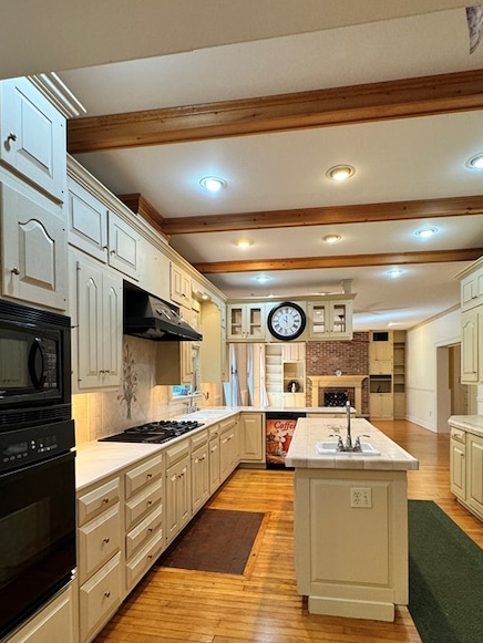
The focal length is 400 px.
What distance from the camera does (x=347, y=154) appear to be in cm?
289

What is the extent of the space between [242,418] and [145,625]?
378cm

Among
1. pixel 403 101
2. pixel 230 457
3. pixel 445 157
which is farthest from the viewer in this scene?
pixel 230 457

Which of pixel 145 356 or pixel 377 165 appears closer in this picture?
pixel 377 165

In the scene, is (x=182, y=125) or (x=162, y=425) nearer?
(x=182, y=125)

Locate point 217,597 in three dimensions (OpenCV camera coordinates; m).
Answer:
(-0.15, 1.73, 2.25)

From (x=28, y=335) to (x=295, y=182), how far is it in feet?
7.95

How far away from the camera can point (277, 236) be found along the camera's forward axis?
4.34 m

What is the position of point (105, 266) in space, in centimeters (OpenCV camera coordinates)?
(-89, -34, 270)

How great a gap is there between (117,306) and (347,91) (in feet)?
6.09

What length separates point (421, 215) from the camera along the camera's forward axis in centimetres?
365

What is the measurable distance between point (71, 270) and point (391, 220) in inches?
111

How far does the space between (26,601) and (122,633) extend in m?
0.90

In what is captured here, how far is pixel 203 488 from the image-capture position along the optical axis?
3695mm

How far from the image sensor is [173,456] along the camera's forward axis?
9.52 feet

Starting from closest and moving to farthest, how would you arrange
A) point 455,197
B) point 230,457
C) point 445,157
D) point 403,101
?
1. point 403,101
2. point 445,157
3. point 455,197
4. point 230,457

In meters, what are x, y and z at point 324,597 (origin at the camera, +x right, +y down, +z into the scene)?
(0.48, 1.60, 2.09)

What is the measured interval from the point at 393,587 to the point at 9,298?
2373 millimetres

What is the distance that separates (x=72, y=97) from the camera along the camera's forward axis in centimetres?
192

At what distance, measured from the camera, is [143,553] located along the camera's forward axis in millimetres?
2298

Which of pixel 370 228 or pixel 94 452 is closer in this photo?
pixel 94 452

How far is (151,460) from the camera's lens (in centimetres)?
248

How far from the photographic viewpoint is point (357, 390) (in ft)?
32.7
